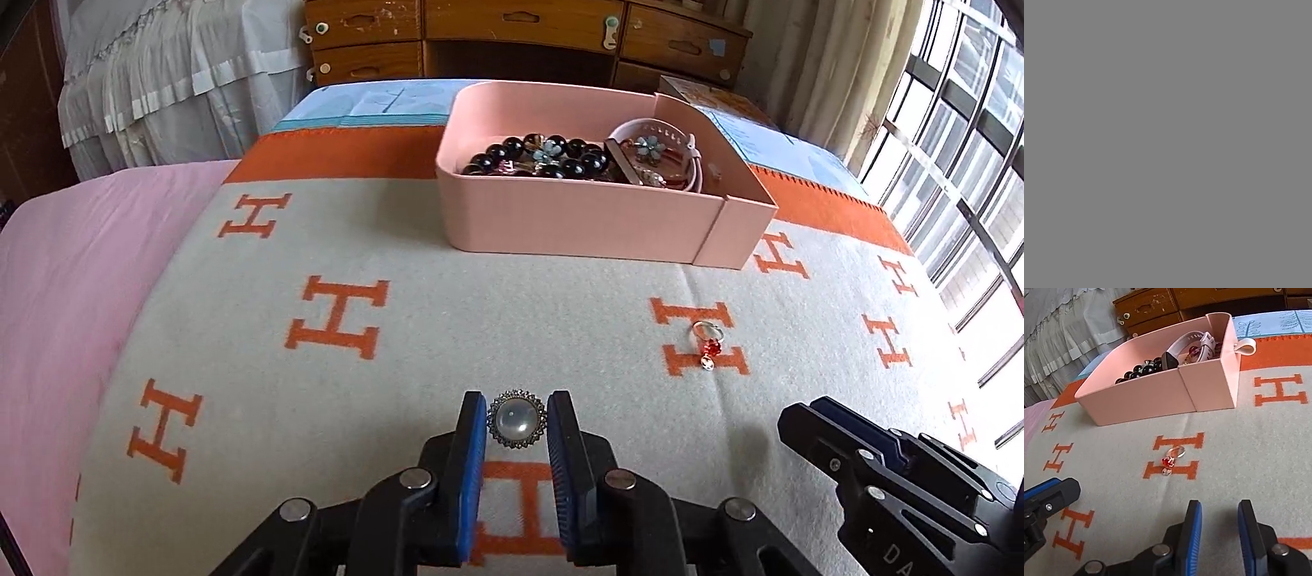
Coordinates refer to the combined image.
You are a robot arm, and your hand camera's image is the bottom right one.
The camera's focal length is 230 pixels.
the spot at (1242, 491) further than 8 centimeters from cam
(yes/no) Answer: Yes
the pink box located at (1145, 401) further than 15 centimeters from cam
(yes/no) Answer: Yes
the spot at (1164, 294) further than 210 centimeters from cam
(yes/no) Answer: No
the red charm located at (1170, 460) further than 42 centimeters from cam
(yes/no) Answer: No
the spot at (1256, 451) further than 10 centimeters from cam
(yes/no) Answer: Yes
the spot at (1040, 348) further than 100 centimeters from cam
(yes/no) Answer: Yes
